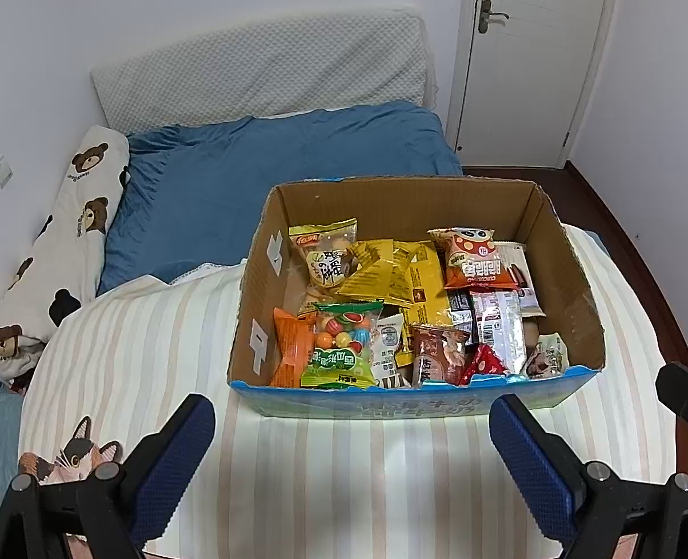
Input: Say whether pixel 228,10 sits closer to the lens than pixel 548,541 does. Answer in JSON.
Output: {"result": false}
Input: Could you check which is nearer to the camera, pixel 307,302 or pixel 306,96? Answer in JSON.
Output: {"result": "pixel 307,302"}
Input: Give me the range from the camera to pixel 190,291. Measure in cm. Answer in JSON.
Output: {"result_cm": 43.8}
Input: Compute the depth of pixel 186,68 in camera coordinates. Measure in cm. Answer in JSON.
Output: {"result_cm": 120.3}
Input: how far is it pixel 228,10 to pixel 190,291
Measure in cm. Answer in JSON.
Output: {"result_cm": 132.1}
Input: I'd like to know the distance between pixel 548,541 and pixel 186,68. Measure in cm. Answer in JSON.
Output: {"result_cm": 176.5}
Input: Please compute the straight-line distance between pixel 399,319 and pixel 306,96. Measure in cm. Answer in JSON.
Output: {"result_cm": 134.8}
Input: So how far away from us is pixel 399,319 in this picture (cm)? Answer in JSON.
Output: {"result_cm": 37.4}
